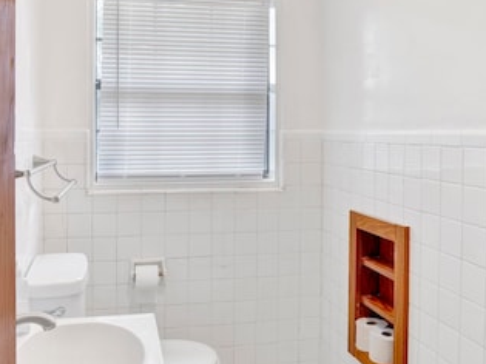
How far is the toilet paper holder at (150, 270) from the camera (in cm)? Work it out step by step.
Edges: (131, 272), (165, 272)
Actual span ≈ 16.3 cm
Span in the image = 165 − 131 = 34 px
Focal length ≈ 520 px
Distance = focal length × actual span / span in the image = 520 × 16.3 / 34 = 249.3 cm
